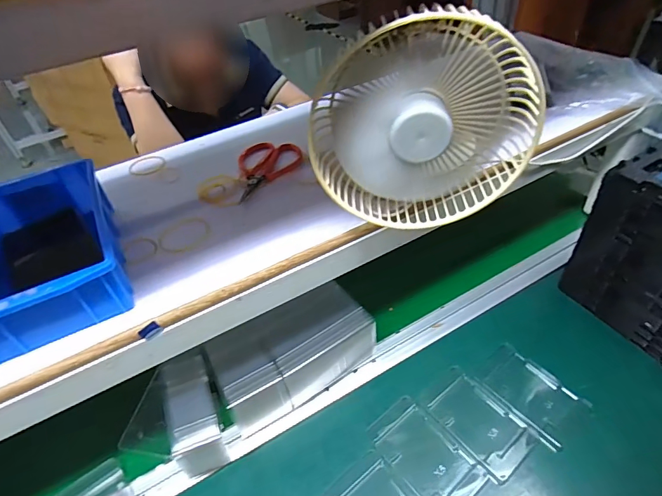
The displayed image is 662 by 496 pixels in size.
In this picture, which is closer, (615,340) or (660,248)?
(660,248)

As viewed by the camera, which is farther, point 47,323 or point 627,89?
point 627,89

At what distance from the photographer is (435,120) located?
35.8 cm

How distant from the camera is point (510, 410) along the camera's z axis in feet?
1.68

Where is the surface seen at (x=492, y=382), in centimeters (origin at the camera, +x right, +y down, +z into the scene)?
(20.7, 17.3, 53.7)

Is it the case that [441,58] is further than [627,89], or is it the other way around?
[627,89]

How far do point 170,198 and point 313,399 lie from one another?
313mm

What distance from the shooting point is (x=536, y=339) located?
0.61m

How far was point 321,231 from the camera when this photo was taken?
1.472 feet

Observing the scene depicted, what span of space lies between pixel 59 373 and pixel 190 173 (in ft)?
0.93

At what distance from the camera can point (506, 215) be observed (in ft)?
2.86

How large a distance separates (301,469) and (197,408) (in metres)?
0.14

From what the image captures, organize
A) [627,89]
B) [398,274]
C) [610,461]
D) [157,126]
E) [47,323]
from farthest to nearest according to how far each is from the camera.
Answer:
[398,274] > [157,126] > [627,89] > [610,461] > [47,323]

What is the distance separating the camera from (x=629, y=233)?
0.51 m

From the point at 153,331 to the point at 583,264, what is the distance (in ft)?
1.83

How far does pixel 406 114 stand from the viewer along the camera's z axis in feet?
1.18

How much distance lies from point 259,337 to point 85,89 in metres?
2.21

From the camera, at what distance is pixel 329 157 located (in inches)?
16.25

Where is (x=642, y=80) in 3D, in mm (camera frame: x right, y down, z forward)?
(444, -240, 598)

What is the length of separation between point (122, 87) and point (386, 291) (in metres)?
0.71

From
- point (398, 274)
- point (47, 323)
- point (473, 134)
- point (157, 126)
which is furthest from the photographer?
point (398, 274)

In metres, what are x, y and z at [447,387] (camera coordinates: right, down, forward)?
(0.150, 0.180, 0.541)

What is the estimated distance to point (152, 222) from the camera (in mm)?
476
